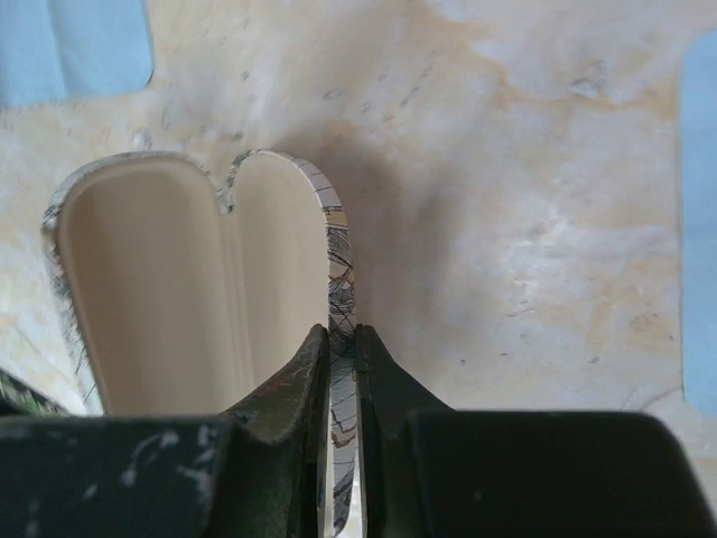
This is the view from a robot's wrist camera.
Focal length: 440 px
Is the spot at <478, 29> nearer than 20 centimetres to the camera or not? Yes.
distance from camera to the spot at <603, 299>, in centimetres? 16.3 centimetres.
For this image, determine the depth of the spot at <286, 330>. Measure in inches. 7.2 inches.
